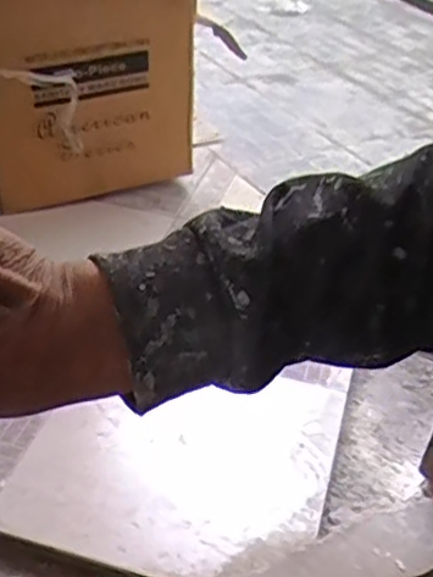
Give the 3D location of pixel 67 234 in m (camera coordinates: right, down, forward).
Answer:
(-0.317, -0.113, 1.579)

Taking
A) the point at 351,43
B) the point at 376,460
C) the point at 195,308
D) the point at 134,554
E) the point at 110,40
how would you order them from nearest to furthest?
1. the point at 195,308
2. the point at 134,554
3. the point at 376,460
4. the point at 110,40
5. the point at 351,43

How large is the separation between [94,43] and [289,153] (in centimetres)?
62.8

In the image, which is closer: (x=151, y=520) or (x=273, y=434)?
(x=151, y=520)

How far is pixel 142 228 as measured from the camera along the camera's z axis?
1.568 metres

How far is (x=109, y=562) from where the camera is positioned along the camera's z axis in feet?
2.854

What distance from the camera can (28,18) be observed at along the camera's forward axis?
4.412 ft

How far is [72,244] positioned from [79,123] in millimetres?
250

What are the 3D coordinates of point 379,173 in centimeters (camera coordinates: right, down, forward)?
(6.9, -4.8, 32.8)

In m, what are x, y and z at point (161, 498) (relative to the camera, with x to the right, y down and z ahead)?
(-0.073, 0.278, 0.962)

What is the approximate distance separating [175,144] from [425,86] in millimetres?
961

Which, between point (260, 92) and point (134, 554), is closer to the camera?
point (134, 554)

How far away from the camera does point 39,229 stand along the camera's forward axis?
1.575 metres

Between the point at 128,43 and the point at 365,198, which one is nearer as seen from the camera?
the point at 365,198

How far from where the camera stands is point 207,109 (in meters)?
2.063

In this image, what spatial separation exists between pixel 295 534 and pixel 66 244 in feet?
2.839

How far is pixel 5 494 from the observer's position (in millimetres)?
941

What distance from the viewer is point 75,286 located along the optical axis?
28.7cm

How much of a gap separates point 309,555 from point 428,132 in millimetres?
1395

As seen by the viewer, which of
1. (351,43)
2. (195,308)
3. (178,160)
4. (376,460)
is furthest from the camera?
(351,43)

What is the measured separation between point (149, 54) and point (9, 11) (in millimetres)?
272

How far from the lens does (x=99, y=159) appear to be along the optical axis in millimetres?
1541

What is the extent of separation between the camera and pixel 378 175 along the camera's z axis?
12.92 inches
